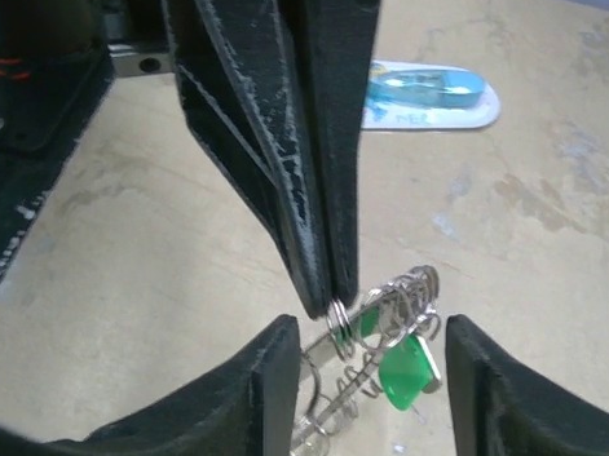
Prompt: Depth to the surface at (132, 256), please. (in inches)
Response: The camera is separated from the surface at (132, 256) by 13.6 in.

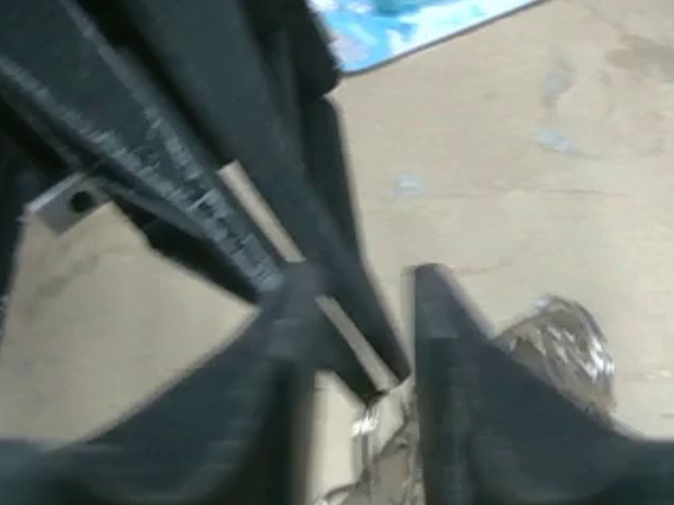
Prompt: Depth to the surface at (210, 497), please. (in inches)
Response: The camera is separated from the surface at (210, 497) by 2.7 in.

